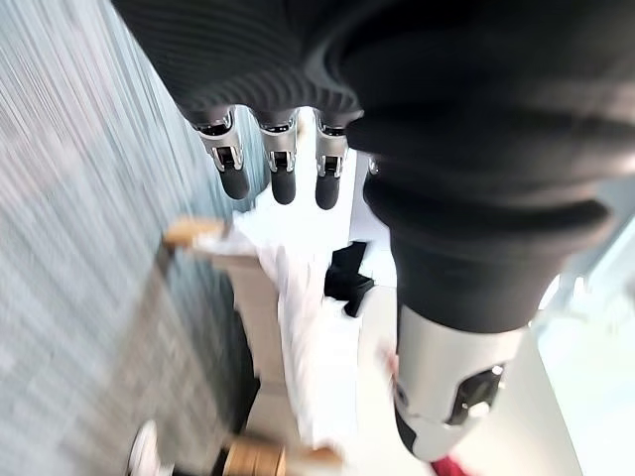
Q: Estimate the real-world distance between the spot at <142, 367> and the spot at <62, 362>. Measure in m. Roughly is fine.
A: 0.29 m or so.
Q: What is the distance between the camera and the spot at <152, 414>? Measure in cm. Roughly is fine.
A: Depth: 102 cm.
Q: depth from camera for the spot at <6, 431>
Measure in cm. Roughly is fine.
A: Roughly 57 cm from the viewpoint.
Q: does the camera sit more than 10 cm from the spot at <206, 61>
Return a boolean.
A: false
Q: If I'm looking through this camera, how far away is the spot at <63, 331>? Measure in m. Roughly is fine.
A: I'd estimate 0.67 m.
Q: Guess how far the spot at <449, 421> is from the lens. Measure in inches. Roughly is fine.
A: Depth: 3 in.
